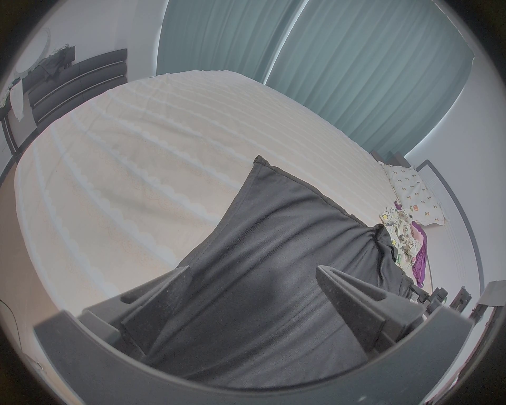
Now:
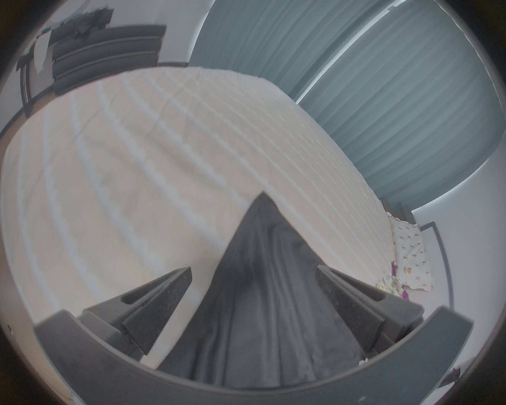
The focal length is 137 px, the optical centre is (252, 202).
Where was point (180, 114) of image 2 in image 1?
[161, 105]
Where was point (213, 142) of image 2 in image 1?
[189, 115]
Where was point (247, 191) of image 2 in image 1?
[220, 137]
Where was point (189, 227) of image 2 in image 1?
[178, 158]
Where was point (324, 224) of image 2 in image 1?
[299, 157]
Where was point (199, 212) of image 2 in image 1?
[185, 150]
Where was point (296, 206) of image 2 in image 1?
[267, 145]
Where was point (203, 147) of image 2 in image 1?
[182, 118]
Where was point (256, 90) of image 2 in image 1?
[220, 80]
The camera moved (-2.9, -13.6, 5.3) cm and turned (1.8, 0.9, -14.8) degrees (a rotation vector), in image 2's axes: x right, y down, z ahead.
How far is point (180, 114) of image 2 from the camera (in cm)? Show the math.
In image 1: (161, 105)
Lens distortion: too large to triangulate
Depth by eye ≈ 24.9 cm
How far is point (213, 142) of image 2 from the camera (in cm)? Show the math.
In image 1: (189, 115)
Lens distortion: too large to triangulate
Depth by eye ≈ 25.8 cm
